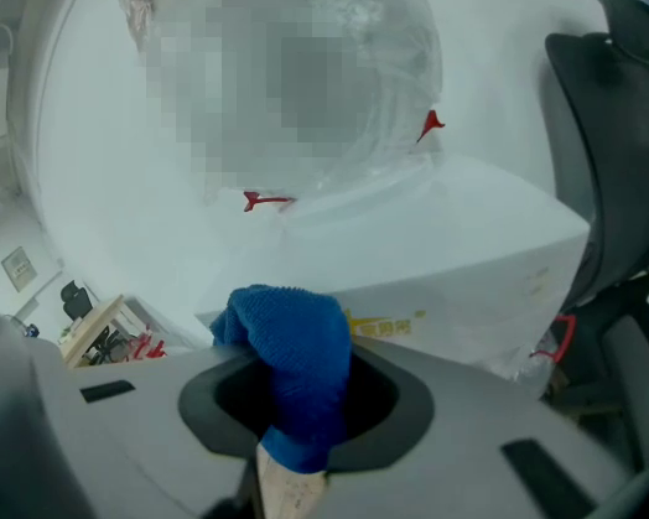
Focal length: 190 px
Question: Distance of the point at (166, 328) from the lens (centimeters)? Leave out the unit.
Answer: 96.0

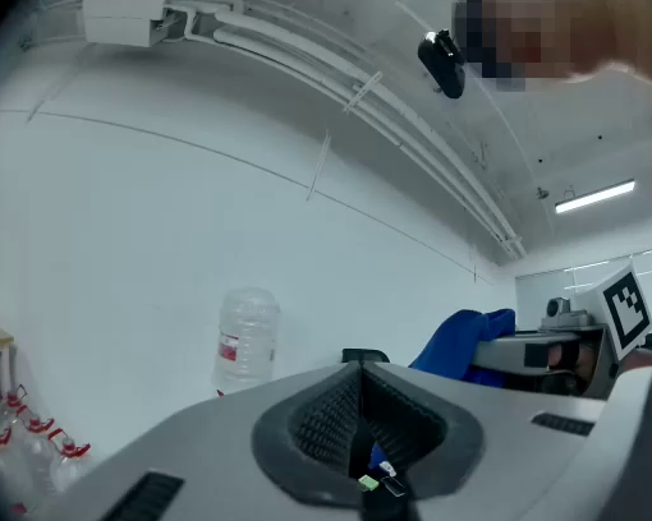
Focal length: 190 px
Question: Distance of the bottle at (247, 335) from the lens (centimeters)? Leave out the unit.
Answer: 69.5

